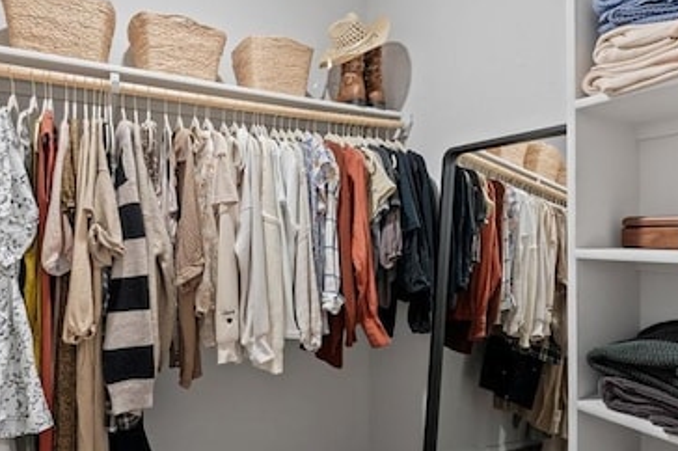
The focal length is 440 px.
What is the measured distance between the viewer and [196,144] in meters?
1.49

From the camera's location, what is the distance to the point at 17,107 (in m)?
1.49

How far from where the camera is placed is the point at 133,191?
1.33m

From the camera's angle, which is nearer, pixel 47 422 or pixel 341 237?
pixel 47 422

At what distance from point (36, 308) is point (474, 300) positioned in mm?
1393

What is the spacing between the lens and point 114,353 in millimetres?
1250

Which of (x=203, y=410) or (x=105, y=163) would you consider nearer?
(x=105, y=163)

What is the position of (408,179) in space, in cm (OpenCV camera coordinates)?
(27, -18, 169)

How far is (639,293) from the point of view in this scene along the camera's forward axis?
119cm

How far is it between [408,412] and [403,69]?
1683 millimetres

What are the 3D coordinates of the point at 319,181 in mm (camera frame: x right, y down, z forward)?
(-71, -157, 1565)

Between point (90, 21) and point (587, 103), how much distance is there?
155 cm

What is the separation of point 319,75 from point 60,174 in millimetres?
1402

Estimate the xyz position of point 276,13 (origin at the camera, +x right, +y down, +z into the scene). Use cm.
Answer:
(-31, -106, 218)

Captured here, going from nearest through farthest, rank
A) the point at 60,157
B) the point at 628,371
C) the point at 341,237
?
the point at 628,371, the point at 60,157, the point at 341,237

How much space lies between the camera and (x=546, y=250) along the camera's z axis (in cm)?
132

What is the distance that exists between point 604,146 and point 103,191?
140 cm

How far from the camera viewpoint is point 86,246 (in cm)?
124

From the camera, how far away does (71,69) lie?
4.77 feet

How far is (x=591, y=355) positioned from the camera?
1.07 m

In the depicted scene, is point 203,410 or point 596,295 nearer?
point 596,295

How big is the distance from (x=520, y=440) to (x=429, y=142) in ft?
4.11

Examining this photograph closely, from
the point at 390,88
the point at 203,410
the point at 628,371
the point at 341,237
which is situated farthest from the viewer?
the point at 390,88
